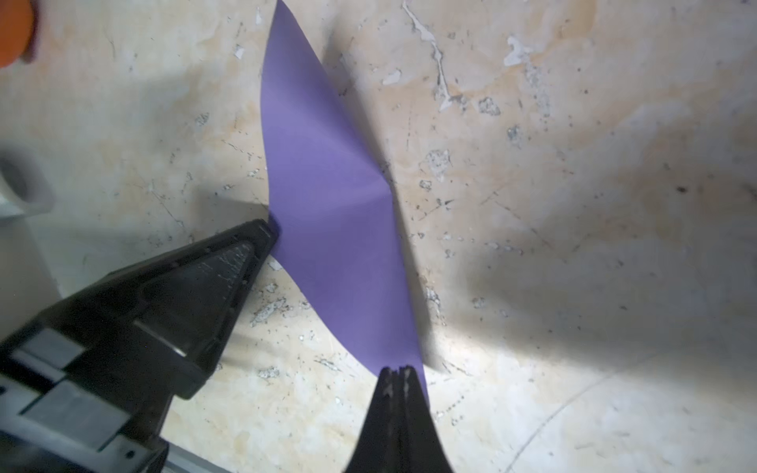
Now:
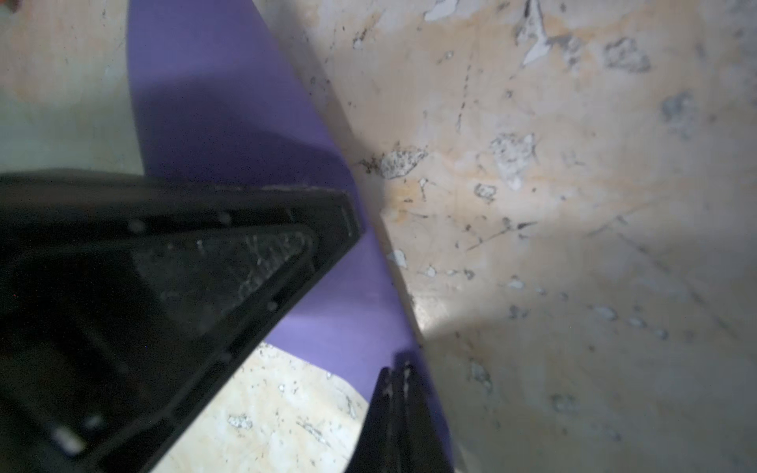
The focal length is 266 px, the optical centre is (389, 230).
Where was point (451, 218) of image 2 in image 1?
[407, 202]
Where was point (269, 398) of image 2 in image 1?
[292, 347]
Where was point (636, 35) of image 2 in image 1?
[492, 96]
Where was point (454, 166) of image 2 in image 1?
[406, 171]
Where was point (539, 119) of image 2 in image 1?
[450, 141]
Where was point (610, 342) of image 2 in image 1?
[498, 262]
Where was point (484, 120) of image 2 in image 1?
[421, 143]
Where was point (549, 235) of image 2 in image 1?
[461, 206]
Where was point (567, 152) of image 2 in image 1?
[466, 159]
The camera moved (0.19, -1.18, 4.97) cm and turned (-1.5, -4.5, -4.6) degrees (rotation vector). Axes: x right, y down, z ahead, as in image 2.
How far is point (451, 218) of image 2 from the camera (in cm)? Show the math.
In image 1: (407, 202)
Lens distortion: small
Corrected for the turn = (407, 202) rotated by (1.5, 4.5, 4.6) degrees = (431, 197)
Shift in y = 197 - 218 = -21 px
Pixels from centre = 197 - 230 = -33 px
Depth = (focal length × move down - pixels from centre × move ahead) / shift = (266 × (-1.18) - (-33) × 4.97) / (-21) = (-313.88 - (-164.01)) / (-21) = -149.87 / (-21) = 7.1 cm
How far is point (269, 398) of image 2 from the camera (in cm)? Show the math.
In image 1: (292, 347)
Lens distortion: small, but non-square pixels can throw off triangulation
Depth by eye ≈ 11.7 cm
